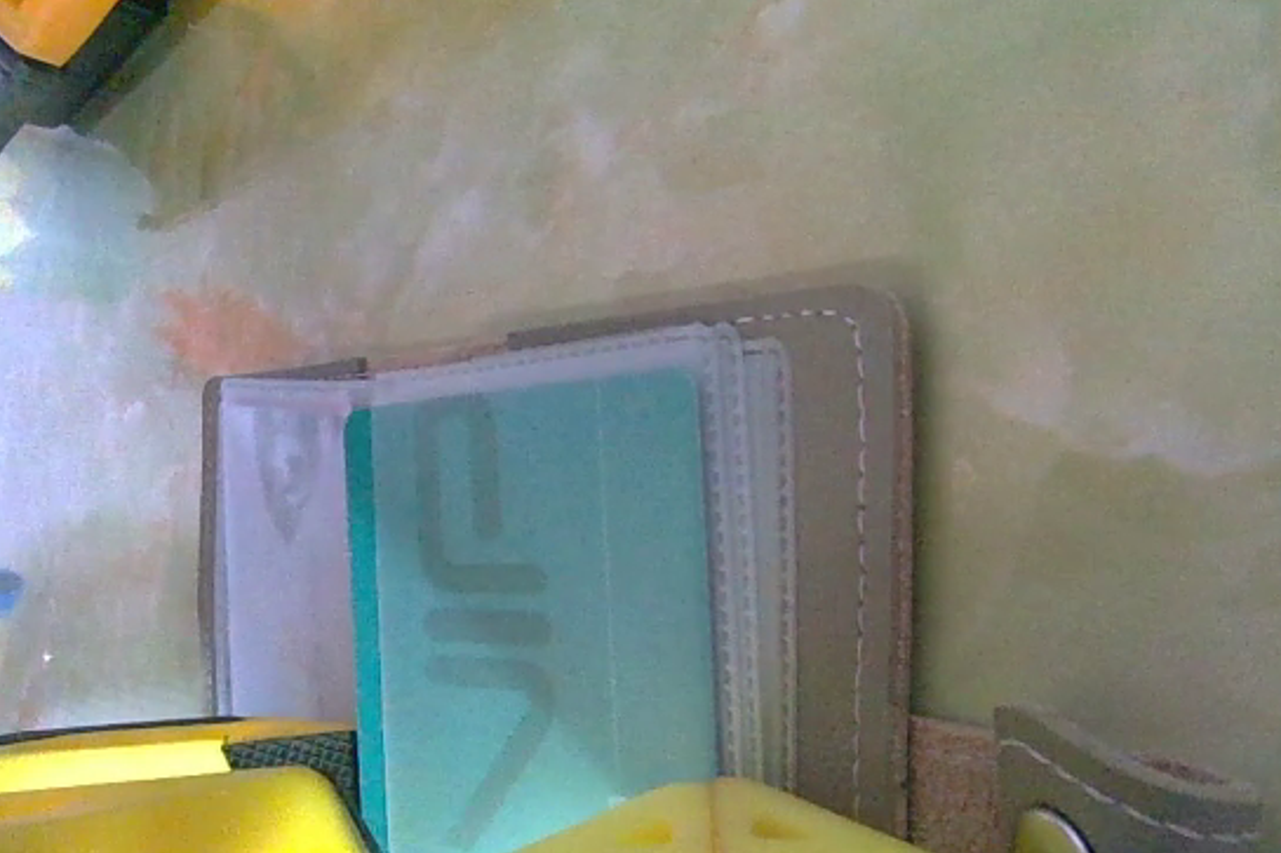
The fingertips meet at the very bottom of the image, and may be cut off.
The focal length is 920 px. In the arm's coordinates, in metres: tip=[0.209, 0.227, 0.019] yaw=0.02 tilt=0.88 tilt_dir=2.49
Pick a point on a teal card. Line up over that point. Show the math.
Teal card: pixel (532, 586)
Where the gripper would land: (766, 809)
Offset right in the picture ≈ -0.024 m
Offset up in the picture ≈ 0.024 m
Picture right, in the arm's axes = (cos(yaw), sin(yaw)) = (cos(0.02), sin(0.02)) = (1.000, 0.020)
Picture up, in the arm's axes = (-sin(yaw), cos(yaw)) = (-0.020, 1.000)
Move = offset right · picture right + offset up · picture up = -0.024 · (1.000, 0.020) + 0.024 · (-0.020, 1.000) = (-0.024, 0.024) m
New position = tip + move = (0.209, 0.227) + (-0.024, 0.024) = (0.185, 0.251) m
Distance to move = √((-0.024)² + 0.024²) = 0.034 m
Lined up before moving (within 0.02 m)? 0.034 ≥ 0.02, so no
